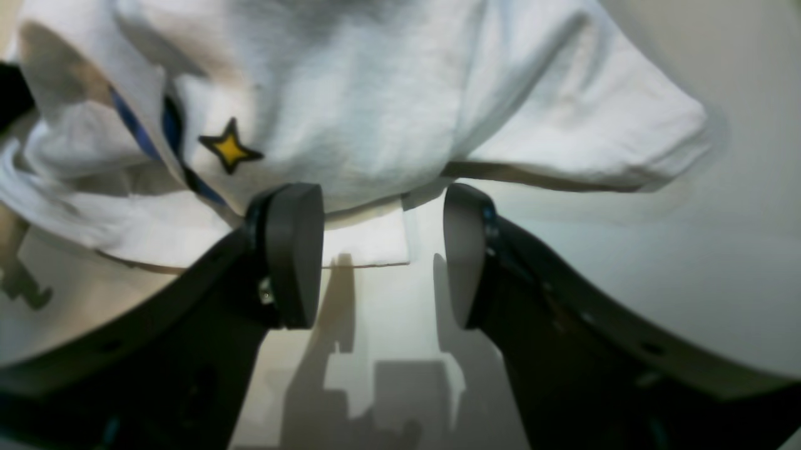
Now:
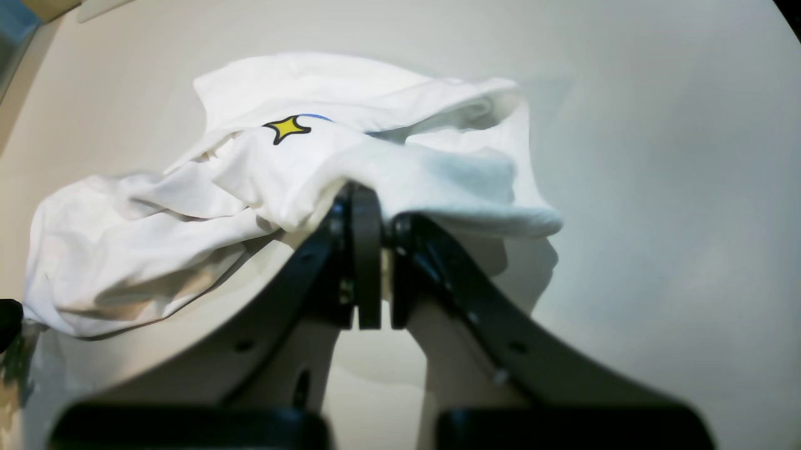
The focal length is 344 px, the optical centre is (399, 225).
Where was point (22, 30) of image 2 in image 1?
out of view
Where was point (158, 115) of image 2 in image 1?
out of view
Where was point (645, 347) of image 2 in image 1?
[754, 184]
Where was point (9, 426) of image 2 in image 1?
out of view
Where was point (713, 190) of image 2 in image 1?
out of view
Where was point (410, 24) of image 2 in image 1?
out of view
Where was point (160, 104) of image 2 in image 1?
out of view
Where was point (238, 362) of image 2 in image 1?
on the gripper
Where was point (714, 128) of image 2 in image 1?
out of view
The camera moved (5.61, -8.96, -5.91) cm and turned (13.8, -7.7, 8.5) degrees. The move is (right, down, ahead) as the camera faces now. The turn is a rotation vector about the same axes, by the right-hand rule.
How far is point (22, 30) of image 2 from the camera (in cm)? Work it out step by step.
Match in image 1: out of view, so can't triangulate
Depth by eye ~ 54.2 cm
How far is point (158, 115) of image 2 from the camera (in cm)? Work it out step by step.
Match in image 1: out of view, so can't triangulate
Depth by eye ~ 40.1 cm
